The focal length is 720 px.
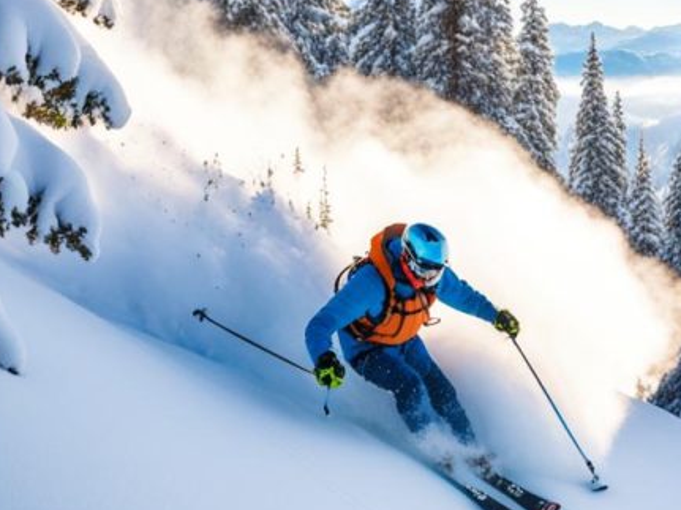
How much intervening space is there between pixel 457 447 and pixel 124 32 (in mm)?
18352

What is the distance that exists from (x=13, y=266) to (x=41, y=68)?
313 cm

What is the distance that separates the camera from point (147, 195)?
10667 mm

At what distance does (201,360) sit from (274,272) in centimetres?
226

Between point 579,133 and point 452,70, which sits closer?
point 452,70

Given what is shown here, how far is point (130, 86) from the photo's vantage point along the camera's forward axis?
16244 millimetres

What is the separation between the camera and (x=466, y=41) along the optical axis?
24706mm

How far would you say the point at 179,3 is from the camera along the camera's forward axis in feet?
83.2

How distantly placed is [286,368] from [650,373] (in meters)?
10.8

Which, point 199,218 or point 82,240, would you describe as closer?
point 82,240

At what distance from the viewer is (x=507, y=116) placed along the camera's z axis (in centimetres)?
2603

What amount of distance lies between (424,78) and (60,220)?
2192cm

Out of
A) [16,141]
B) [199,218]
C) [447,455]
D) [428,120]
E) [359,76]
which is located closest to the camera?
[16,141]

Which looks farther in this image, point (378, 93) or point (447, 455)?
point (378, 93)

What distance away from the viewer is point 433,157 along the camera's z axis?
2194cm

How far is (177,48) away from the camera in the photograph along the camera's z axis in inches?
916

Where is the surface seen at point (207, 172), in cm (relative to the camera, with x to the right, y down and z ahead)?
(-199, -135, 1231)

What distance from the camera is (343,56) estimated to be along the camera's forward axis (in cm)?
3783

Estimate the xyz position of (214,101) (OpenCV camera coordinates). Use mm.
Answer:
(-3058, -3982, 19549)

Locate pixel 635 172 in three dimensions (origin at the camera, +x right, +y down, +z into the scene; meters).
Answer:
(13.97, -3.82, 32.07)

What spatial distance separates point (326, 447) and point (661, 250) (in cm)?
2659

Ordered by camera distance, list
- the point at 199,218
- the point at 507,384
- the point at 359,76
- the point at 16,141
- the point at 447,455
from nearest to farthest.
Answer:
the point at 16,141
the point at 447,455
the point at 507,384
the point at 199,218
the point at 359,76

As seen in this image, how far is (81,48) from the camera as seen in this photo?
5.35 m
